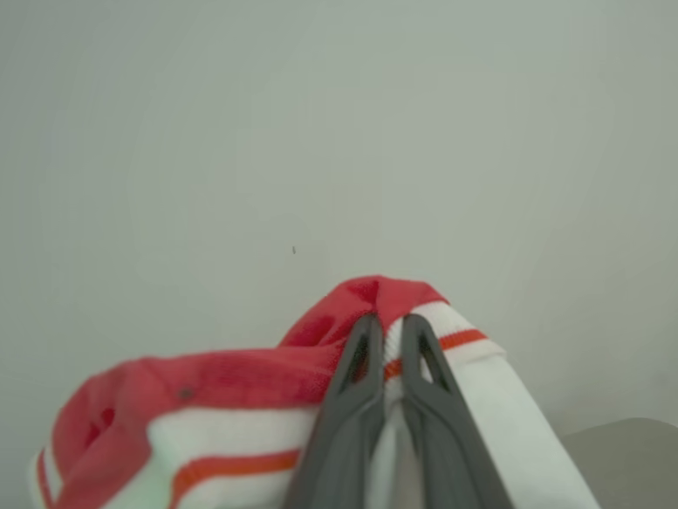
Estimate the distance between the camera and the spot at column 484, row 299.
59.8 centimeters.
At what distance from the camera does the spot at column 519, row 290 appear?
61.6 centimeters.
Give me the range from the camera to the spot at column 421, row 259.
53.4 centimeters.
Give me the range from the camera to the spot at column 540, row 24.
47.3 centimeters.
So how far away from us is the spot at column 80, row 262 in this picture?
40.8 centimeters.
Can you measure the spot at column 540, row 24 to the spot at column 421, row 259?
30.5 centimeters.
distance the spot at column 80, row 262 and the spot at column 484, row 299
48.3 centimeters.
